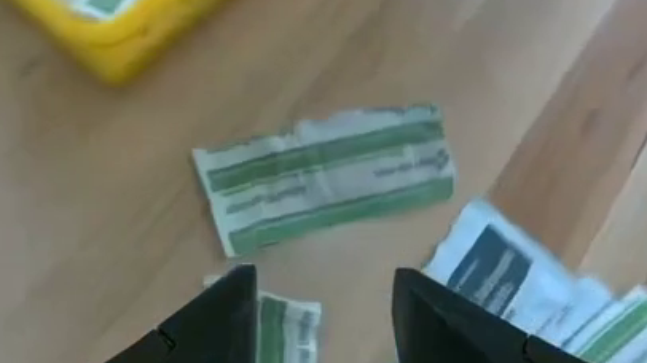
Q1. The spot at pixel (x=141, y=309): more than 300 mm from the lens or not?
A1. No

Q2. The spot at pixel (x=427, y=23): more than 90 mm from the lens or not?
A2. Yes

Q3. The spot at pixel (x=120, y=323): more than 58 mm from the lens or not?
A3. Yes

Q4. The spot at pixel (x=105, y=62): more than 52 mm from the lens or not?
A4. Yes

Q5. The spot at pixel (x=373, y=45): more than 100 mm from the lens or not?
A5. Yes

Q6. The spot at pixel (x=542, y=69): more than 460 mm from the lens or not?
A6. No

